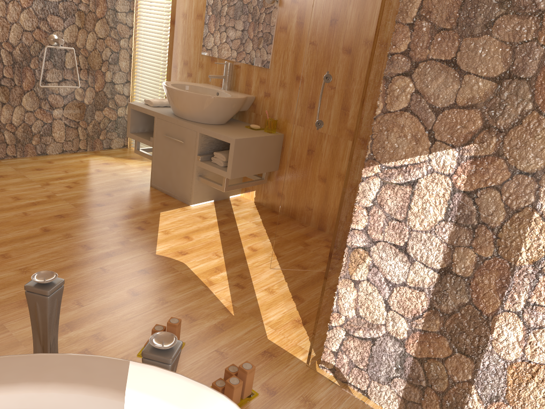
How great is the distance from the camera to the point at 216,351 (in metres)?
1.90

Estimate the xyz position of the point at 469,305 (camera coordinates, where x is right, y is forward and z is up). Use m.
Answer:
(0.59, 1.43, -0.30)

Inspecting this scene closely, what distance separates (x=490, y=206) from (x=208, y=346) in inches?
47.0

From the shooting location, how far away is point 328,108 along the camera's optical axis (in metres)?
2.31

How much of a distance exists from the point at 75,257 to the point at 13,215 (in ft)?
2.16

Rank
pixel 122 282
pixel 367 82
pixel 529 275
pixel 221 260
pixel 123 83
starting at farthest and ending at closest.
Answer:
pixel 123 83
pixel 221 260
pixel 122 282
pixel 367 82
pixel 529 275

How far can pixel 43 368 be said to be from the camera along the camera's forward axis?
0.72 meters

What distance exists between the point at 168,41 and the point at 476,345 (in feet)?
11.2

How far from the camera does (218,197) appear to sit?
3.52 m

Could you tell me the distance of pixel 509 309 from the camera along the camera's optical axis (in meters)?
1.36

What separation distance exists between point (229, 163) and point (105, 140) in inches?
70.7

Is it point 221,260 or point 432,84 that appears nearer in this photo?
point 432,84

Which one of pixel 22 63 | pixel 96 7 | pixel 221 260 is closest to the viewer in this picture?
pixel 221 260

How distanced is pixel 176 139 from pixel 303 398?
2097mm

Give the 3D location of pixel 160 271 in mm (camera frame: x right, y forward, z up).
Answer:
(-574, 2431, -341)

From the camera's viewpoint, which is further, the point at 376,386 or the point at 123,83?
the point at 123,83

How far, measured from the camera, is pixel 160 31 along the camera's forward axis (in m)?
4.01

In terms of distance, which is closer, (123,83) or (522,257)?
(522,257)

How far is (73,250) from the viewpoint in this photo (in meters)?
2.50

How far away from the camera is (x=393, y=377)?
1648mm

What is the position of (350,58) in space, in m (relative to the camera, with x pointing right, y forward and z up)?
(0.37, 2.25, 0.69)

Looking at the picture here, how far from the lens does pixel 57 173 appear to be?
11.7 ft

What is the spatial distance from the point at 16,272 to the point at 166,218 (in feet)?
3.34
